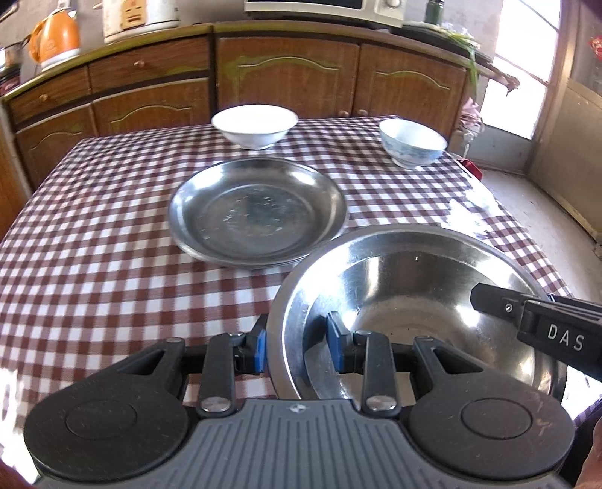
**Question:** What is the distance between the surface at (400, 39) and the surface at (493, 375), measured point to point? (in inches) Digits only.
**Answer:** 32.9

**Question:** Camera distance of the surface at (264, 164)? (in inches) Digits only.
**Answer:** 15.4

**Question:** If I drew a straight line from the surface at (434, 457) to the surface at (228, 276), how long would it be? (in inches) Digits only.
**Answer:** 10.1

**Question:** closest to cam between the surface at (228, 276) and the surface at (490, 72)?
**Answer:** surface at (228, 276)

